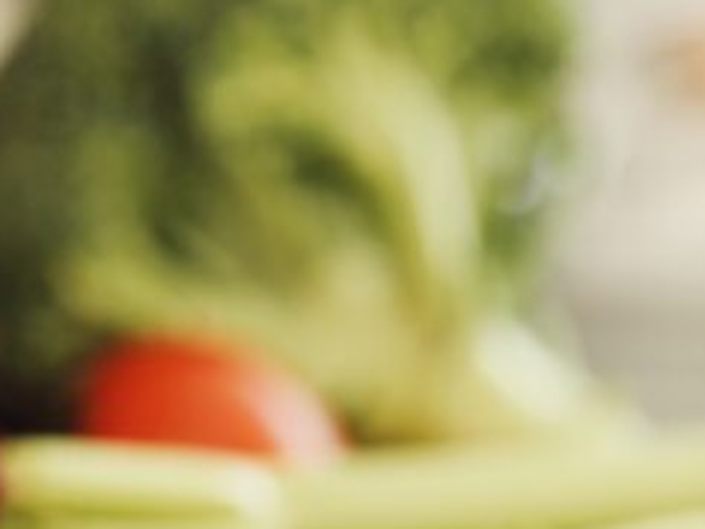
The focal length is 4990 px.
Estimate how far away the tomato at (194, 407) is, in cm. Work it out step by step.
Opposite edges: (80, 397), (337, 427)
True span ~ 6.2 cm
Span in pixels = sqrt((337 - 80)**2 + (427 - 397)**2) = 259 px
Distance from the camera = focal length * true span / span in pixels = 4990 * 6.2 / 259 = 119.5 cm
